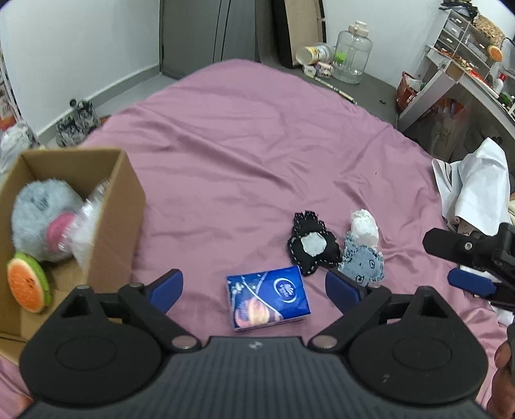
Can the hand, opened 10 cm, get around the blue tissue pack? (Y/N)
Y.
Find the distance between the cardboard box near (x=84, y=168) and the camera. A rough figure will do. Tell me briefly.
Maybe 19 cm.
Where along the depth axis is the blue tissue pack, counting from the camera? A rough figure will do. Tell me briefly.
Around 21 cm.
